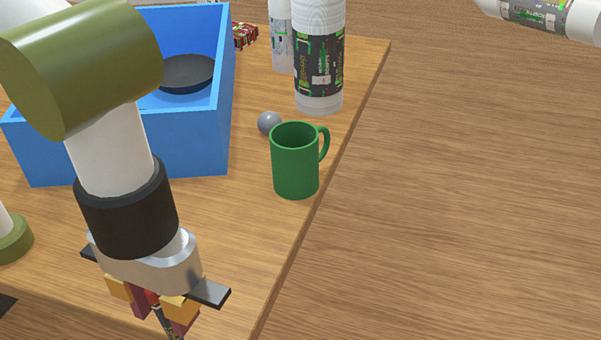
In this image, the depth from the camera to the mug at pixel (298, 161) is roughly 67.6 cm.
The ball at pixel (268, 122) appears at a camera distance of 81.5 cm.
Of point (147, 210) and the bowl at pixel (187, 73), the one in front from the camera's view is point (147, 210).
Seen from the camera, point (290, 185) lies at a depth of 70.3 cm.
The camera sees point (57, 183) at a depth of 75.8 cm.
